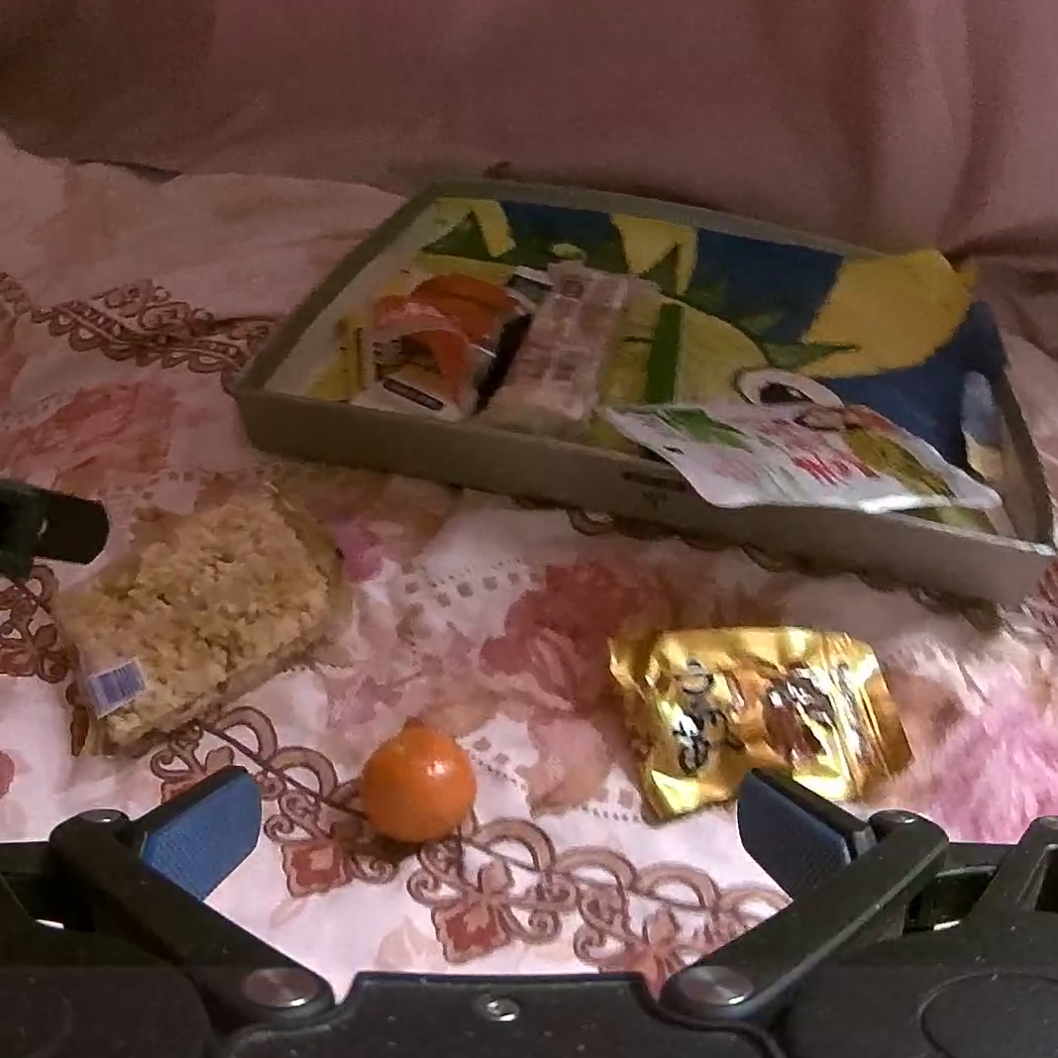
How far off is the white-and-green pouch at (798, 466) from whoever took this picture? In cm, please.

About 24.5 centimetres from the camera.

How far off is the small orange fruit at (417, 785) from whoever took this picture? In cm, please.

About 20.3 centimetres from the camera.

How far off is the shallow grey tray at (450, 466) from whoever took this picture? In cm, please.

About 29.6 centimetres from the camera.

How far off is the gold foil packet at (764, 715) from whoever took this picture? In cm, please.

About 22.5 centimetres from the camera.

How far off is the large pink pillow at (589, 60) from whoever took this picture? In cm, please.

About 46.8 centimetres from the camera.

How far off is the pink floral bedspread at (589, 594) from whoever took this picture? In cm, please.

About 26.9 centimetres from the camera.

